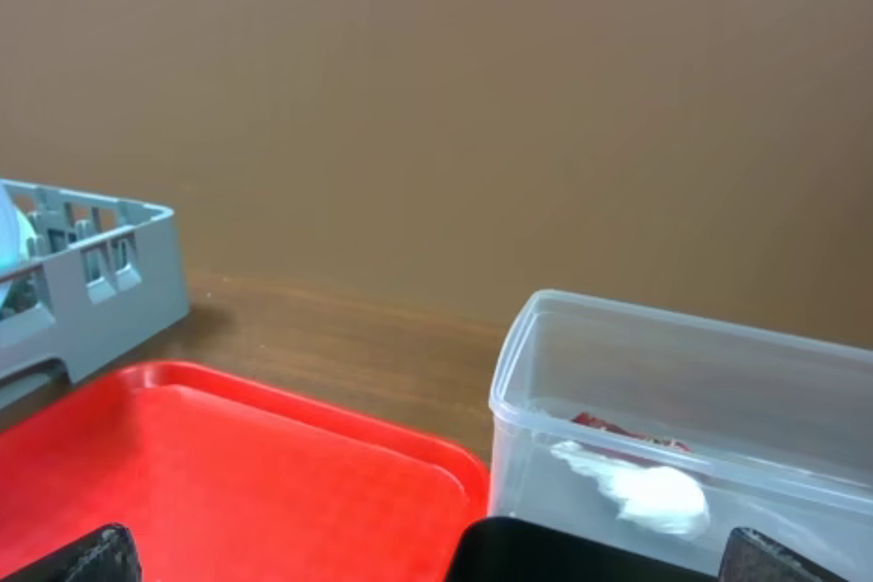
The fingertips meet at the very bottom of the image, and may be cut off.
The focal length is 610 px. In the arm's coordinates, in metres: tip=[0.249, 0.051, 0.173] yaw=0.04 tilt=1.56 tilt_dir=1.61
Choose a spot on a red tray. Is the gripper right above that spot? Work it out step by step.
Red tray: at (295, 506)
Where the gripper would land: below the image
Gap right in the image ~ -0.064 m
Gap up in the image ~ 0.215 m
Image right, in the arm's axes = (cos(yaw), sin(yaw)) = (cos(0.04), sin(0.04)) = (0.999, 0.040)
Image up, in the arm's axes = (-sin(yaw), cos(yaw)) = (-0.040, 0.999)
Move = gap right * image right + gap up * image up = -0.064 * (0.999, 0.040) + 0.215 * (-0.040, 0.999) = (-0.073, 0.212) m
New position = tip + move = (0.249, 0.051) + (-0.073, 0.212) = (0.176, 0.263) m
Distance to move = sqrt((-0.073)**2 + 0.212**2) = 0.224 m
Lined up (within 0.02 m)? 0.224 >= 0.02, so no
